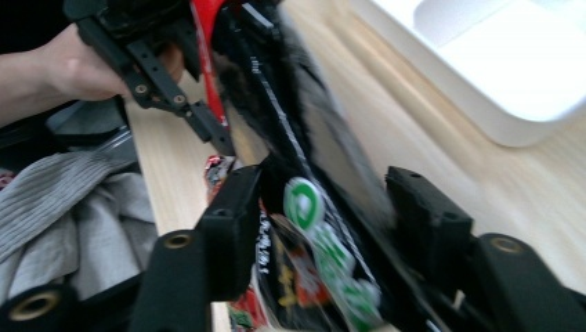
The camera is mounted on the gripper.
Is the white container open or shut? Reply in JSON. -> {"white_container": "open"}
Checking: how far is the blurred packet located at 304,208 from my camera right now? Use cm. -> Roughly 8.9 centimeters
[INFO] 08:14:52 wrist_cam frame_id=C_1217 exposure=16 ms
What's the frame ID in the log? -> The frame ID is C_1217.
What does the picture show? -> A gripper's black jaws are around a shiny black packet on a light wooden table, with a white container, grey cloth and a hand holding another black gripper nearby.
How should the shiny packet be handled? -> Grip it gently but firmly, since the thin, slippery wrapper could crumple or tear.
